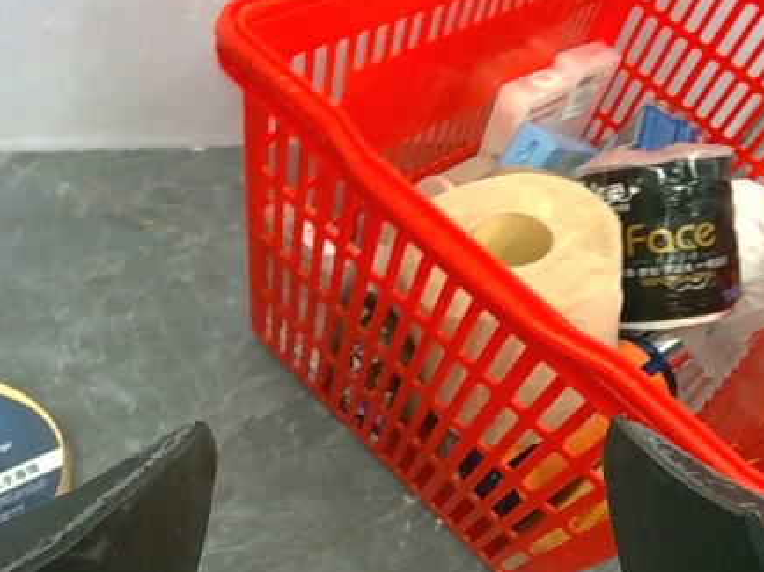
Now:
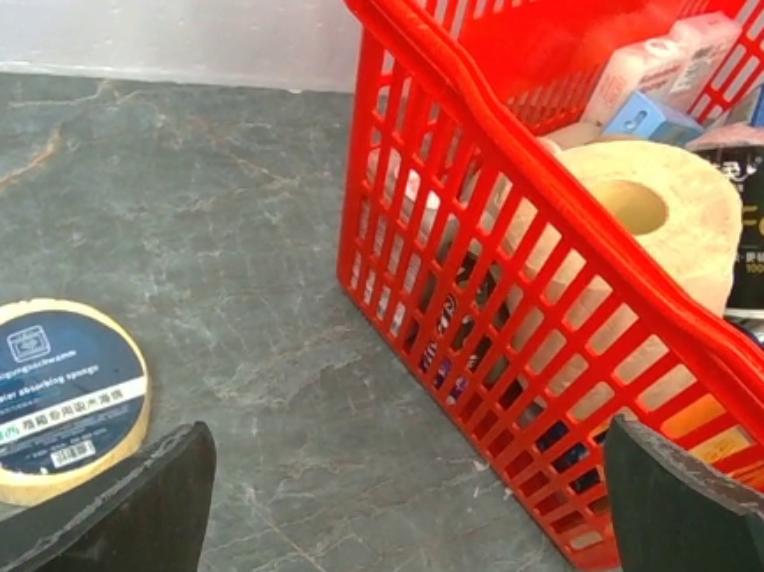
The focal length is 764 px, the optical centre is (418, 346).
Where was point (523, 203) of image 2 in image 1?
[409, 246]
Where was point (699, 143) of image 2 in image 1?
[586, 168]
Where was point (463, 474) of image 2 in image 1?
[393, 509]
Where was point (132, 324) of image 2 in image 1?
[47, 396]
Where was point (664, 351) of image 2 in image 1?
[553, 374]
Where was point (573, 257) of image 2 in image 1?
[460, 294]
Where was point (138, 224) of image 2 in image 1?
[46, 295]
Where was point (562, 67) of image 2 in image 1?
[454, 106]
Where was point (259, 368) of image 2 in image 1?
[181, 427]
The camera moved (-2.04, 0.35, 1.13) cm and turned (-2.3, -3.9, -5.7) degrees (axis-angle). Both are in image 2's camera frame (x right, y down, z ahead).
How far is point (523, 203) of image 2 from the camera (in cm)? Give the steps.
In image 1: (409, 246)
Lens distortion: small
Corrected for the turn = (409, 246) rotated by (2.3, 3.9, 5.7) degrees = (473, 217)
Shift in x = 473 − 523 = -50 px
Pixels from centre = 473 − 418 = 55 px
Depth = (focal length × move right − pixels from centre × move ahead) / shift = (764 × (-2.04) − 55 × 1.13) / (-50) = (-1558.56 − 62.15) / (-50) = -1620.71 / (-50) = 32.4 cm
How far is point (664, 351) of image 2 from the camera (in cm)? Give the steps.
In image 1: (553, 374)
Lens distortion: small
Corrected for the turn = (553, 374) rotated by (2.3, 3.9, 5.7) degrees = (605, 360)
Shift in x = 605 − 664 = -59 px
Pixels from centre = 605 − 418 = 187 px
Depth = (focal length × move right − pixels from centre × move ahead) / shift = (764 × (-2.04) − 187 × 1.13) / (-59) = (-1558.56 − 211.31) / (-59) = -1769.87 / (-59) = 30.0 cm
